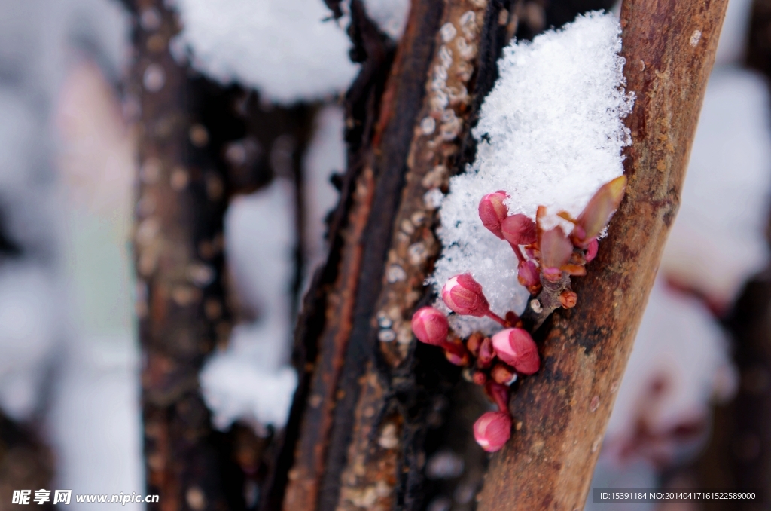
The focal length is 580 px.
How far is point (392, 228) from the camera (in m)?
0.105
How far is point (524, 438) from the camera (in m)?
0.093
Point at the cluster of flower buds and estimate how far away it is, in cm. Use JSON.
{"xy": [532, 276], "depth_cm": 8.2}
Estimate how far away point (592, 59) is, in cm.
8.7
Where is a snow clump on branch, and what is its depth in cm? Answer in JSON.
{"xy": [536, 154], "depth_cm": 8.8}
